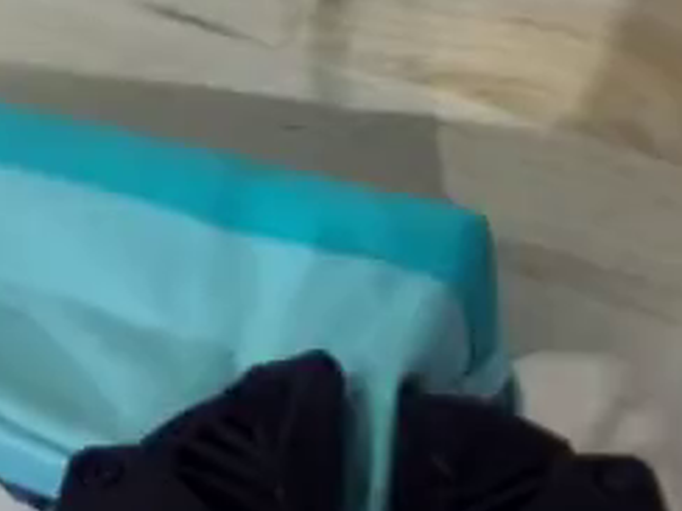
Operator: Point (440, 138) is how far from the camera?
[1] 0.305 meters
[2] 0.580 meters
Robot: [1]
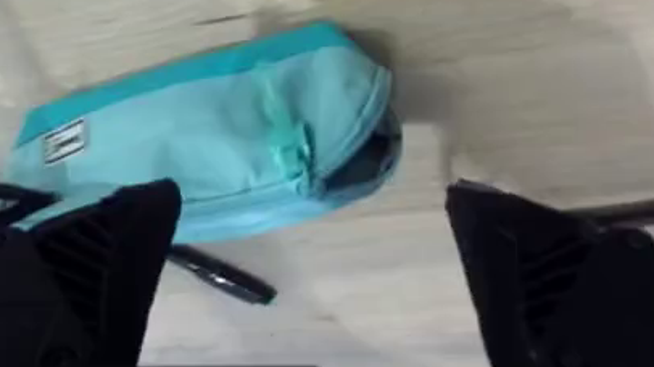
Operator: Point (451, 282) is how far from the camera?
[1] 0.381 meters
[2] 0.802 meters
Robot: [1]
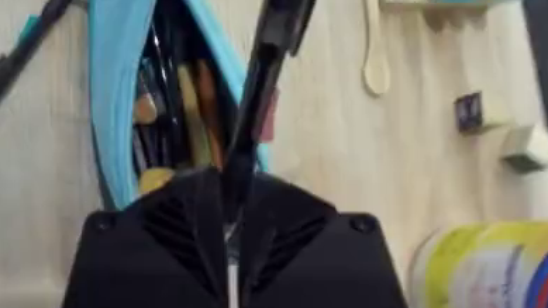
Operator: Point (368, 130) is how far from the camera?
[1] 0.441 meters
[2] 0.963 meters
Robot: [1]
